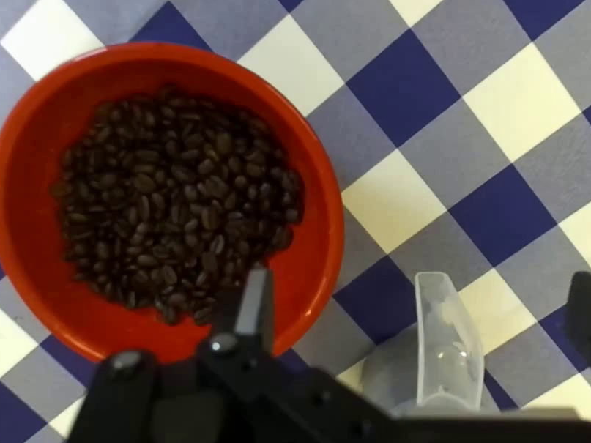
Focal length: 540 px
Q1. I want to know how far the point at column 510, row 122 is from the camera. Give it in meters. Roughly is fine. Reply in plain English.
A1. The camera sees the point at column 510, row 122 at a depth of 0.27 metres.

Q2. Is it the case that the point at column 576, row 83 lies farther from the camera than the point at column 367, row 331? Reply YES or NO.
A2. NO

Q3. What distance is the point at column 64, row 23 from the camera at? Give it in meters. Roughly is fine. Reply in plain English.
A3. The depth of the point at column 64, row 23 is 0.28 metres.

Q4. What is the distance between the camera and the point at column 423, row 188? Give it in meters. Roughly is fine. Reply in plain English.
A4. The point at column 423, row 188 sits 0.29 metres from the camera.

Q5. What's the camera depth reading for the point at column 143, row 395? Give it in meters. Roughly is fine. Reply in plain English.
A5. The camera sees the point at column 143, row 395 at a depth of 0.10 metres.

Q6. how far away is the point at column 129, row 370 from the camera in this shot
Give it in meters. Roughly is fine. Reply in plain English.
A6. The camera is separated from the point at column 129, row 370 by 0.11 metres.

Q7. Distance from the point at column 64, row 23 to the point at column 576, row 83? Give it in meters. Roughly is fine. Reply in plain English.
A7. Measured point to point, the point at column 576, row 83 and the point at column 64, row 23 are 0.26 metres apart.

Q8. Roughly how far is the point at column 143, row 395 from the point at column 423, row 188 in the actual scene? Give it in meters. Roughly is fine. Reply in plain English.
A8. The point at column 143, row 395 and the point at column 423, row 188 are 0.21 metres apart.

